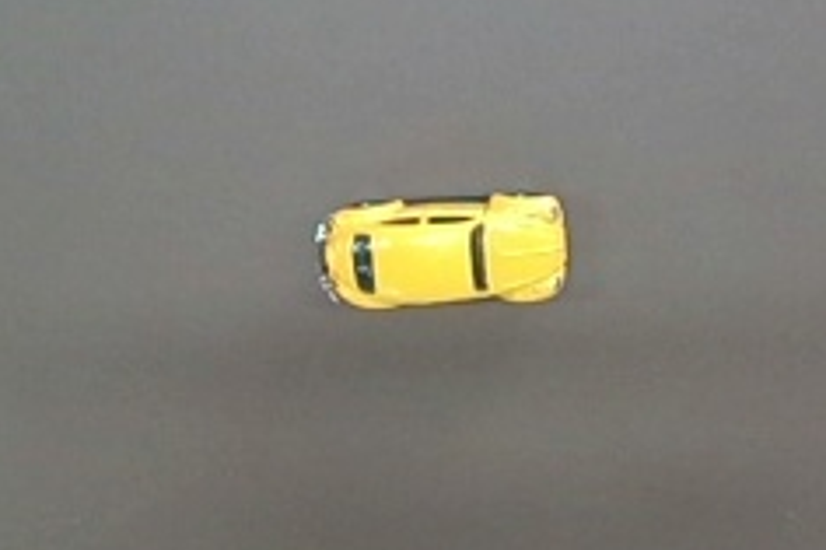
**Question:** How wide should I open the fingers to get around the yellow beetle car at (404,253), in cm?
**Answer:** 4.6 cm.

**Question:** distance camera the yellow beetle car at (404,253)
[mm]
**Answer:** 585 mm.

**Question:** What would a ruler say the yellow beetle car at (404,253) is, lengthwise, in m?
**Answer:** 0.107 m.

